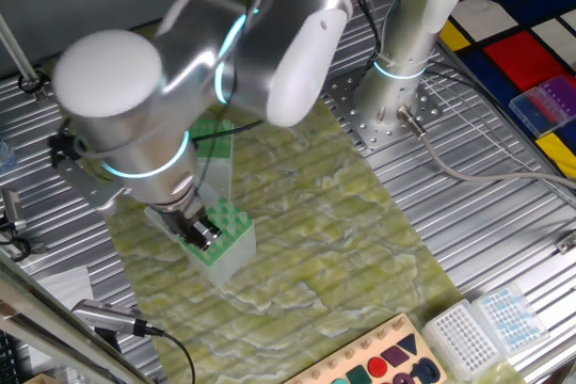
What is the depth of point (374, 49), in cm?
107.7
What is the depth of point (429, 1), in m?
0.881
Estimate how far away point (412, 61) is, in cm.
103.2
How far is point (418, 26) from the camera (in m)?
0.948
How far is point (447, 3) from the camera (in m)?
0.896
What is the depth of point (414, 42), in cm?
98.5
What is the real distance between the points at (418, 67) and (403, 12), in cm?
15.1
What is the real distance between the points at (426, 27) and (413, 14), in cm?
3.7
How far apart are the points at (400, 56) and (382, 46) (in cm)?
4.5
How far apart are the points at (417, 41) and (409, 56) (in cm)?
4.2
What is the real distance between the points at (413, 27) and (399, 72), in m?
0.123
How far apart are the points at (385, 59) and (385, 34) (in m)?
0.055
